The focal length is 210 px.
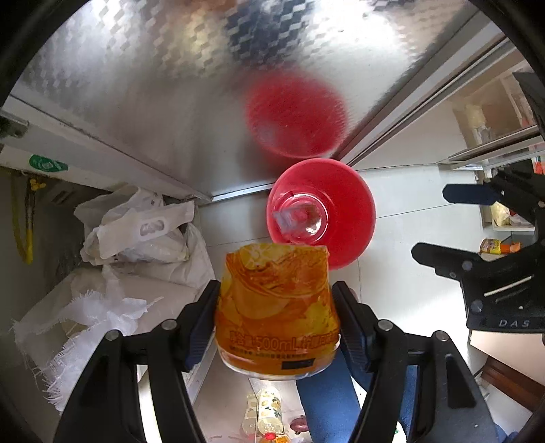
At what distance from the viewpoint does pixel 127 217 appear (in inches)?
9.98

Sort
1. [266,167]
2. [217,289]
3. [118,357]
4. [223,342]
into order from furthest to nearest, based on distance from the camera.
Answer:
[266,167]
[217,289]
[223,342]
[118,357]

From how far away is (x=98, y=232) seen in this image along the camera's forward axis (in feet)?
0.687

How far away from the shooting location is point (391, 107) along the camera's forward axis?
0.177 meters

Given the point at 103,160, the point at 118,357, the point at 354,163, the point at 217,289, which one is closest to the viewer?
the point at 118,357

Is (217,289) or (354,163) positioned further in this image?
(354,163)

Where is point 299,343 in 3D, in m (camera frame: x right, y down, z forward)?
(0.009, 0.042, 0.067)

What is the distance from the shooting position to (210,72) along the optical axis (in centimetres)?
10.7

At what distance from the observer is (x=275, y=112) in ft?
0.603

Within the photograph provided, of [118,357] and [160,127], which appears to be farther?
[160,127]

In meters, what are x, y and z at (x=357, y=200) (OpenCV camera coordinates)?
(0.166, -0.055, 0.390)

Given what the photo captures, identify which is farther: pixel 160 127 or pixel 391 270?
pixel 391 270

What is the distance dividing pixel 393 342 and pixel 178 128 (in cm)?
22.0

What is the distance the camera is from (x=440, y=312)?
1.741 ft

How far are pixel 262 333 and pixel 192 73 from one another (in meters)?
0.154

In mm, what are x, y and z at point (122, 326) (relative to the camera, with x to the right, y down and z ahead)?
(-205, 132, 199)

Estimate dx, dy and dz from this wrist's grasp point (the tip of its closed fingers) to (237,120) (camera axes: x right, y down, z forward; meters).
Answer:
(-0.037, -0.142, 0.054)

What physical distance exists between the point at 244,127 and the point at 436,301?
770mm

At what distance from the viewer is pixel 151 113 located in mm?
128

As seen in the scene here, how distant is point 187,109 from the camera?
0.143 meters

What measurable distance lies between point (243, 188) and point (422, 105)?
39.8 centimetres

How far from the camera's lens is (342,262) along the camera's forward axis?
14.90 inches

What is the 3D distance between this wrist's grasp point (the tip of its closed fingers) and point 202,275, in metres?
0.305

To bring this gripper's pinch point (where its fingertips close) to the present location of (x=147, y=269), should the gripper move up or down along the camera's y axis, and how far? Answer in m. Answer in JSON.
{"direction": "down", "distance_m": 0.041}

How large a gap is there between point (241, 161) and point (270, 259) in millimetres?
257

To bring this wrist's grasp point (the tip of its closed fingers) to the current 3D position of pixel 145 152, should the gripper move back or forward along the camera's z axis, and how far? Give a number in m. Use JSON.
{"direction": "forward", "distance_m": 0.052}

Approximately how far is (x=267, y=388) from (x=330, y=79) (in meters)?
0.770
